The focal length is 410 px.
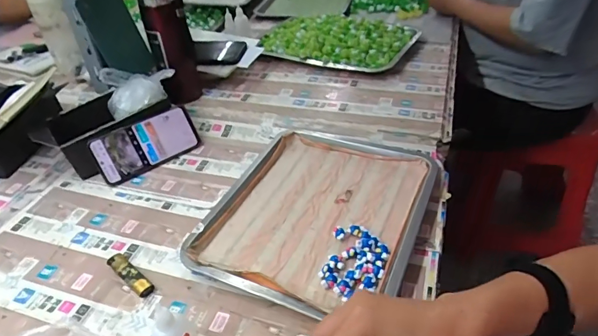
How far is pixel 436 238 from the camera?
51.2cm

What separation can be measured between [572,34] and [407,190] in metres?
0.525

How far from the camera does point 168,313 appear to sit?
38.2 centimetres

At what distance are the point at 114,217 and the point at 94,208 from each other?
0.137ft

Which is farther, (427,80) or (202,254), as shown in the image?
(427,80)

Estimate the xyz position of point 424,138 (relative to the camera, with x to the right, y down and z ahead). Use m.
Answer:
(0.189, -0.044, 0.626)

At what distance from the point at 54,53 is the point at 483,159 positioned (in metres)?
1.062

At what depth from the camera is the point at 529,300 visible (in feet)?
1.126

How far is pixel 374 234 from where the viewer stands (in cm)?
51.3

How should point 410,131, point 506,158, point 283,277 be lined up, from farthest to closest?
point 506,158 → point 410,131 → point 283,277

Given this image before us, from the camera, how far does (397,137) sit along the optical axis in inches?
25.21

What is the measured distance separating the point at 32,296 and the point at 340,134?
0.469 meters

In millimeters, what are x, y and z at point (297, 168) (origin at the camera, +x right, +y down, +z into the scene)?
(-2, 0, 643)

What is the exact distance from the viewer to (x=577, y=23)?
792 millimetres

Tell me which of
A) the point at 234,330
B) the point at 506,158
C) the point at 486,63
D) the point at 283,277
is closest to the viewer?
the point at 234,330

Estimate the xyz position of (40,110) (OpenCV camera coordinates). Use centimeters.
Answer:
(-42.9, -9.5, 68.2)

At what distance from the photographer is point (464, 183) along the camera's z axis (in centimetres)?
117.9

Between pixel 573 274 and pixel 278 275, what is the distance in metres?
0.298

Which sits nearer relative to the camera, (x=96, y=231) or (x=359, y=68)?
(x=96, y=231)

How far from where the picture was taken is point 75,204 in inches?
24.12

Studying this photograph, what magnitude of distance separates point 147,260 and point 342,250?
0.816 feet

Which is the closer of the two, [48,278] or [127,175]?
[48,278]

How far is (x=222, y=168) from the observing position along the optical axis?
2.158 ft
